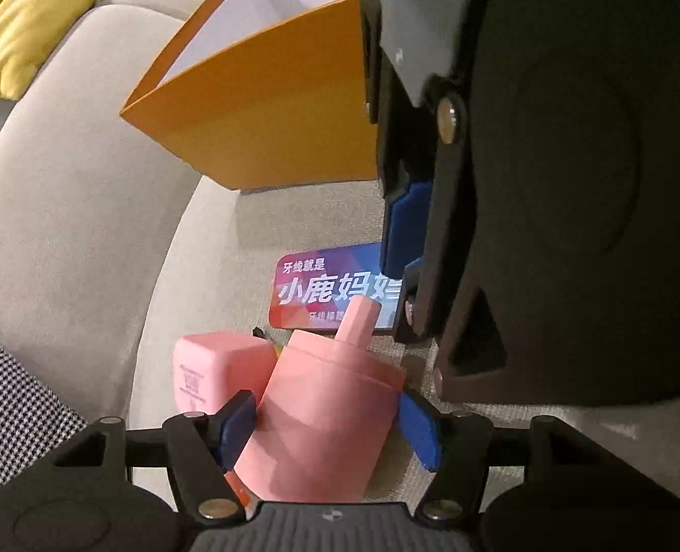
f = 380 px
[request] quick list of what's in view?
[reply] A pink bottle-like object with a narrow spout, a smaller pink item, a colourful card with Chinese text, an open orange-yellow box, a sofa, part of a yellow cushion, a black-and-white patterned fabric and black gripper parts with blue pads.
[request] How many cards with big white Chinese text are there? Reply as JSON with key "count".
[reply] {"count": 1}
[request] Estimate how far the smooth pink round bottle at x=325, y=415 lies from the grey woven sofa seat at x=208, y=252 in the physical scene.
[reply] 20.4 centimeters
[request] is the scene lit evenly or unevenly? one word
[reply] Unevenly
[request] What's farther from the viewpoint: the grey woven sofa seat at x=208, y=252 or the smooth pink round bottle at x=325, y=415?
[reply] the grey woven sofa seat
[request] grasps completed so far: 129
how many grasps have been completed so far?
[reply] 129 grasps have been completed so far.
